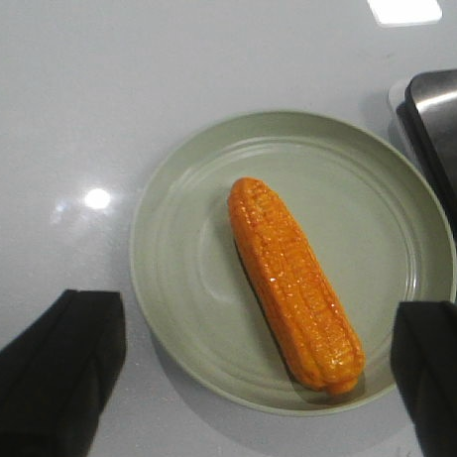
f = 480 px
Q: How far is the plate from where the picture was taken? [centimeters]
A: 28.9
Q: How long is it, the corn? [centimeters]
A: 13.7
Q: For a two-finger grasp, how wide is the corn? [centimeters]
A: 4.1
